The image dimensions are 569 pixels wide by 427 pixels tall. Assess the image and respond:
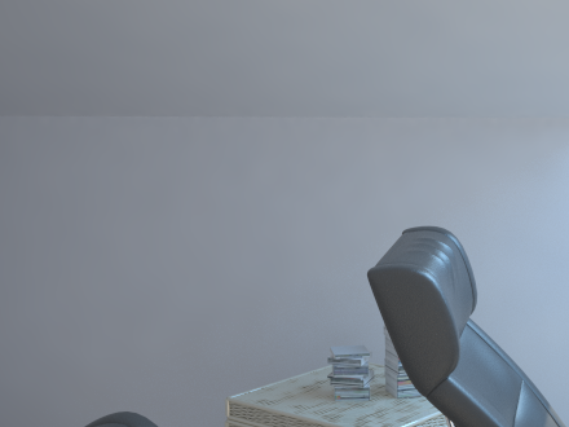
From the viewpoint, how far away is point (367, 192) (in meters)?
4.92

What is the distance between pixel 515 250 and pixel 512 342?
1.32 feet

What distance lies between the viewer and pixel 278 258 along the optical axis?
5.04m

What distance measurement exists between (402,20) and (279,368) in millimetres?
1769

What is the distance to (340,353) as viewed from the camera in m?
4.17

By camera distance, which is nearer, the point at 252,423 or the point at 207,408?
the point at 252,423

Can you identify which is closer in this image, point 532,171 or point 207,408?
point 532,171

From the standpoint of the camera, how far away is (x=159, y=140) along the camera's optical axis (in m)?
5.10

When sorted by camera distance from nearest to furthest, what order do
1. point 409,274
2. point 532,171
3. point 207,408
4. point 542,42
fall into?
1. point 409,274
2. point 542,42
3. point 532,171
4. point 207,408

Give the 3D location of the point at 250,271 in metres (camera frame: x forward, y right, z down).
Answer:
(5.08, -0.15, 0.25)

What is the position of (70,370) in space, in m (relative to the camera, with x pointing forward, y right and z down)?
(5.34, -0.97, 0.72)

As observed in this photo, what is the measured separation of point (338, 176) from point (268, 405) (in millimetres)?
1191

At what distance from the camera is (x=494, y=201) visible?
15.7 ft

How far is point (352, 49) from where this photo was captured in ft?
14.2

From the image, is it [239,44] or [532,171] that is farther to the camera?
[532,171]

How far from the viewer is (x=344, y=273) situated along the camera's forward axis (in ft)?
16.4

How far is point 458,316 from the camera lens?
3063 millimetres

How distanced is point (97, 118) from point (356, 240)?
1.26 metres

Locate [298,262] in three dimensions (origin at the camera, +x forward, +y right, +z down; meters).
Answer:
(5.03, 0.06, 0.21)

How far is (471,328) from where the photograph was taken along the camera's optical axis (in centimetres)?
333

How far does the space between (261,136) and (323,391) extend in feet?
4.05

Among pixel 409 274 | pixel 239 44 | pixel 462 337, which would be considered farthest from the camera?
pixel 239 44

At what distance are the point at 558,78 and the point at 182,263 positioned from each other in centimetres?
185
